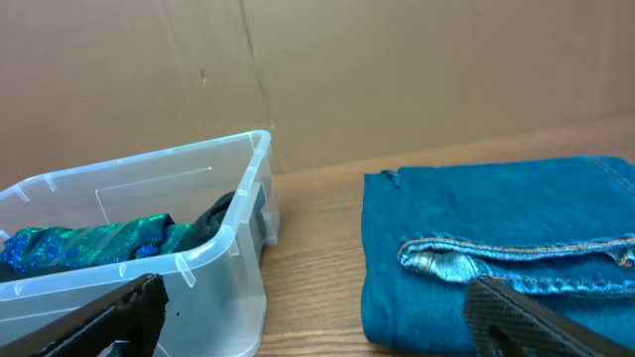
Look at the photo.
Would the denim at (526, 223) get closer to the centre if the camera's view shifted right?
yes
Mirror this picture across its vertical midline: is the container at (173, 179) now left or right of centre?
right
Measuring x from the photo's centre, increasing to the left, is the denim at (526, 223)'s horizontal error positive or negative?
negative
